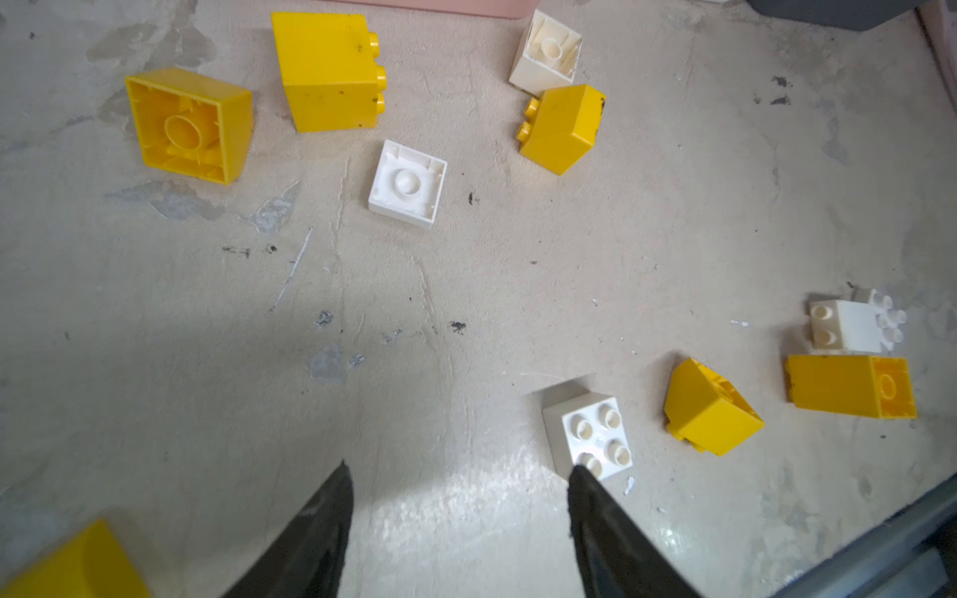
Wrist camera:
1. Does steering the gripper right carry it toward the white lego @ x=410, y=173? Answer yes or no.
no
2. would moving the yellow brick @ x=327, y=48 left put more distance between it and the gripper? Answer yes or no.
yes
3. Which vertical direction in the image is the yellow brick @ x=327, y=48 from the white lego @ x=410, y=173? Answer up or down.
up
